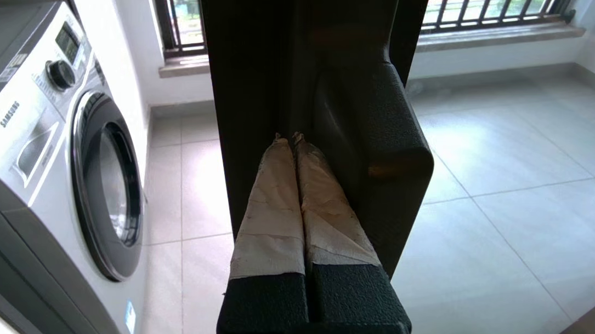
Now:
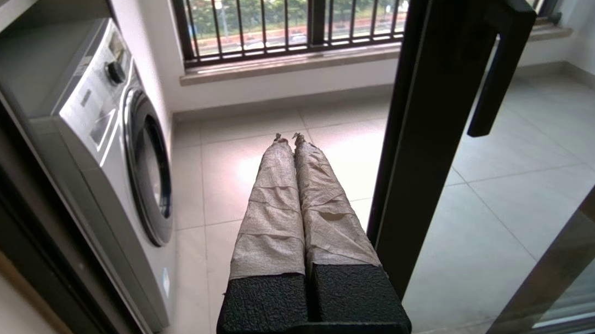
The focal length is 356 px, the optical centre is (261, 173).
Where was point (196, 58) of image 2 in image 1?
[177, 47]
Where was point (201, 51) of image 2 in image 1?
[183, 39]
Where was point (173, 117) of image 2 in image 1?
[151, 112]
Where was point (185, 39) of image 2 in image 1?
[165, 25]
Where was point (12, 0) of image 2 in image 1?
out of view
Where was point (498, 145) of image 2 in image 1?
[503, 154]
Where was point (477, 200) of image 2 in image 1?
[482, 216]
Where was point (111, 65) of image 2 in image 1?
[54, 66]
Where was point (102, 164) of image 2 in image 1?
[32, 201]
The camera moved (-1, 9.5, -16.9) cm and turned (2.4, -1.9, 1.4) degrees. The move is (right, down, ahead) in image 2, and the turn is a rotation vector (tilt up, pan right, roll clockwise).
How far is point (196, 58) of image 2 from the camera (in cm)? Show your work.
In image 1: (177, 47)
Lens distortion: small
With the camera's turn undone = (177, 47) rotated by (-2.4, 1.9, -1.4) degrees = (188, 66)
Parallax in x = 188 - 196 = -8 px, too small to triangulate
Depth ≈ 208.1 cm
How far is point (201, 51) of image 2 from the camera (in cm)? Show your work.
In image 1: (183, 39)
Lens distortion: small
With the camera's turn undone = (183, 39) rotated by (-2.4, 1.9, -1.4) degrees = (193, 58)
Parallax in x = 193 - 201 = -8 px, too small to triangulate
Depth ≈ 208.2 cm
